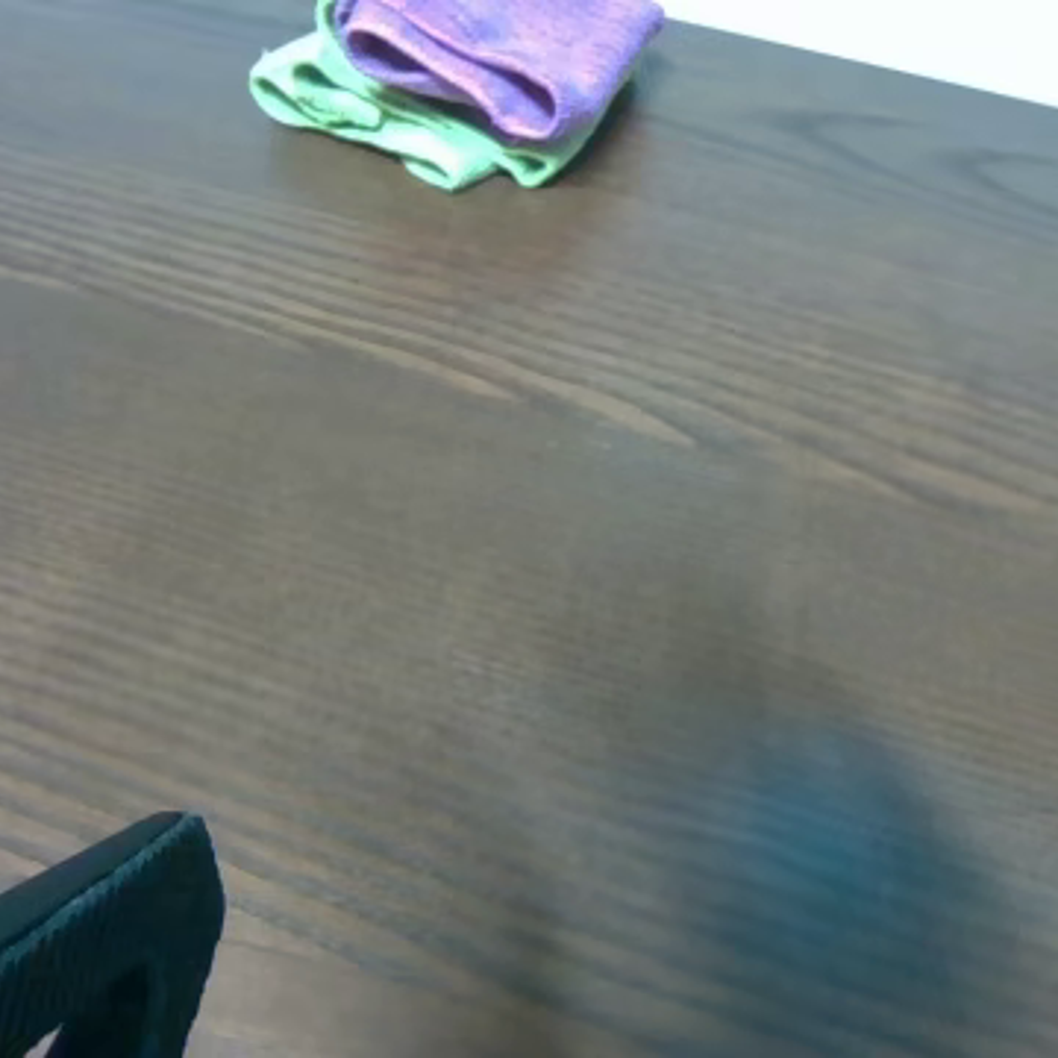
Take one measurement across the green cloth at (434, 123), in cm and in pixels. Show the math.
Real size: about 12.6 cm
Edges: (278, 48), (548, 179)
Size in the image = sqrt((548 - 278)^2 + (179 - 48)^2) = 300 px
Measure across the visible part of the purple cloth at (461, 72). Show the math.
Real size: about 11.3 cm
Edges: (362, 72), (627, 72)
Size in the image = 627 - 362 = 265 px
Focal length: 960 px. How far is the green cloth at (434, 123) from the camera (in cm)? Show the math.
Distance = focal length * real size / size in the image = 960 * 12.6 / 300 = 40.3 cm
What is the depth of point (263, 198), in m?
0.376
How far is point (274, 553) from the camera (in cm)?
26.5
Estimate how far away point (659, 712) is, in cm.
24.8
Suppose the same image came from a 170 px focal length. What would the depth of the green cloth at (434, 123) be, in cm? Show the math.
Distance = focal length * real size / size in the image = 170 * 12.6 / 300 = 7.1 cm
